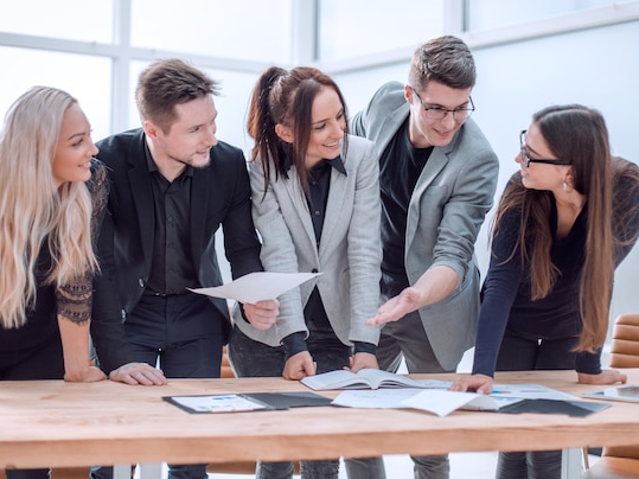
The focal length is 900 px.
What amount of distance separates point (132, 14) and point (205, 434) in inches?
199

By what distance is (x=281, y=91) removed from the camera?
2.63 m

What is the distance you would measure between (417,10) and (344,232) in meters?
3.81

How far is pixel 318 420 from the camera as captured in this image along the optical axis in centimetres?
190

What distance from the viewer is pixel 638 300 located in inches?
190

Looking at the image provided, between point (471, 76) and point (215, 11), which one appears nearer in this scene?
point (471, 76)

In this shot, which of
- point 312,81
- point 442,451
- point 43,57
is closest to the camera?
point 442,451

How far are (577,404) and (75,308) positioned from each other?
1.30m

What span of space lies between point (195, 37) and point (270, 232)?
13.8 ft

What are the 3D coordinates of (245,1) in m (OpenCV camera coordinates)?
(-0.55, -1.79, 6.72)

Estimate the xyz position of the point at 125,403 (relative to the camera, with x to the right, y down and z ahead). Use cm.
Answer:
(-45, 38, 205)

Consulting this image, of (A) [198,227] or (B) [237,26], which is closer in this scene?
(A) [198,227]

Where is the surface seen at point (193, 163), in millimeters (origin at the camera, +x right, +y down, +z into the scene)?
(-365, -222, 2596)

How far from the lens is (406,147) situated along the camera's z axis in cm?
297

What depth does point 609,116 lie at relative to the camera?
489 cm

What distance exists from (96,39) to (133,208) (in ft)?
12.6

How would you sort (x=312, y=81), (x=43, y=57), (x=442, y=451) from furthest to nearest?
(x=43, y=57) > (x=312, y=81) > (x=442, y=451)

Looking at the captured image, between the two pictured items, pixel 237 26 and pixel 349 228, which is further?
pixel 237 26

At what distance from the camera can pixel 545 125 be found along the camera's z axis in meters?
2.47

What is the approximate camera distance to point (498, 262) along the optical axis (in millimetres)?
2544

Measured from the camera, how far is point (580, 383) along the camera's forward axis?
2.56 m

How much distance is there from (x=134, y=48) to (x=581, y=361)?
177 inches

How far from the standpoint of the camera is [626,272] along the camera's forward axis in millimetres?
4857
